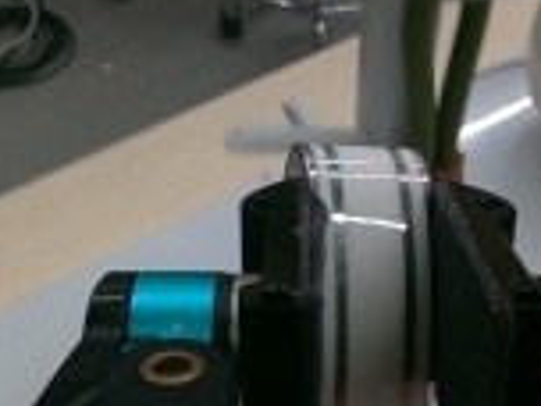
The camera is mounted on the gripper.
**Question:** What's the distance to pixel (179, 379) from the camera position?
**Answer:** 0.070 m

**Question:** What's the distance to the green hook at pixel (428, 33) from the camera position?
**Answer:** 0.177 m

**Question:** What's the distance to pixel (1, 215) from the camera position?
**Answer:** 0.413 m

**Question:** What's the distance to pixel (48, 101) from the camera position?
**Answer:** 1.389 m

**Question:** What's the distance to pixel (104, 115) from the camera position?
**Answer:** 1.359 m

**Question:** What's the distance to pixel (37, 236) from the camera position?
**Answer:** 0.404 m

